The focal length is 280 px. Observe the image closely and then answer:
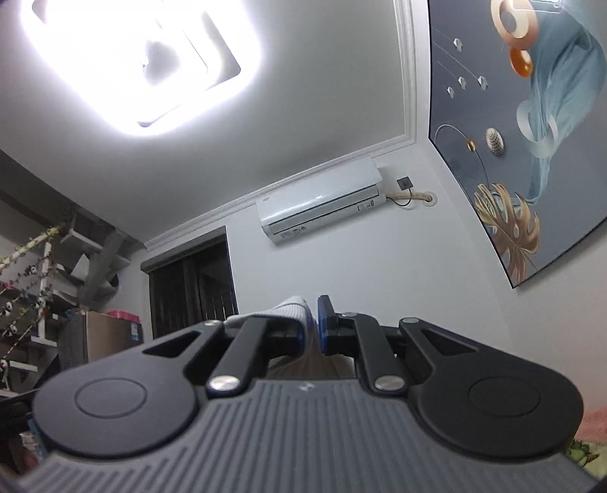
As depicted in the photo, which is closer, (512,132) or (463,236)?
(512,132)

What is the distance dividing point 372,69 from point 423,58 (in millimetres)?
291

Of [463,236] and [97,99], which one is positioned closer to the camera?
[97,99]

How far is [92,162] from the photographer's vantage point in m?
1.262

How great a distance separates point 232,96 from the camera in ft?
4.135

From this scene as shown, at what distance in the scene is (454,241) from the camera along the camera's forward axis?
1531 millimetres

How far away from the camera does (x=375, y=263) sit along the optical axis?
5.381 feet

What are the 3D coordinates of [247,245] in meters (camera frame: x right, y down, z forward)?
(-0.426, 0.067, 1.931)

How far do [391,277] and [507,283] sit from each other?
2.205 ft

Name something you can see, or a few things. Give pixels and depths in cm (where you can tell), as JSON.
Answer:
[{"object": "mural", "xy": [530, 133], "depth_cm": 64.4}, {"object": "white garment", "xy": [290, 309]}]

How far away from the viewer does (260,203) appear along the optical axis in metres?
1.805

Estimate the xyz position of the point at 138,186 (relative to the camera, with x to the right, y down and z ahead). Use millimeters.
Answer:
(-1089, -316, 1549)

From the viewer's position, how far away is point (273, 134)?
1.536 meters

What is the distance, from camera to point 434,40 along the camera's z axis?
912 mm

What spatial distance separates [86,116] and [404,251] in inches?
76.65

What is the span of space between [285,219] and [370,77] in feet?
3.194

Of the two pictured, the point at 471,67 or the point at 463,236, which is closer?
the point at 471,67

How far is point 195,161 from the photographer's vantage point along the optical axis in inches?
60.72
